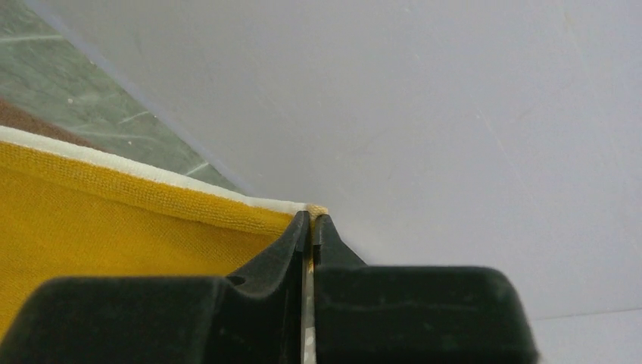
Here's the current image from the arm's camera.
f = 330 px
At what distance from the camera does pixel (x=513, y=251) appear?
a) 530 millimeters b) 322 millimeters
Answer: b) 322 millimeters
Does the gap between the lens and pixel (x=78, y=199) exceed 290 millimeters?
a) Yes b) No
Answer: b) No
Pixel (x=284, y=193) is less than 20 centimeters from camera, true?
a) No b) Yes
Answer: a) No
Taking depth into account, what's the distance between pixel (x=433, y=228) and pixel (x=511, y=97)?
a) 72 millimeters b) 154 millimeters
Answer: b) 154 millimeters
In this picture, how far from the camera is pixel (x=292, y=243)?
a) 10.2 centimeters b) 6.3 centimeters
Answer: a) 10.2 centimeters
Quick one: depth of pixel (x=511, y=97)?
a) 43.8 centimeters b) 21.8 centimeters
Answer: b) 21.8 centimeters
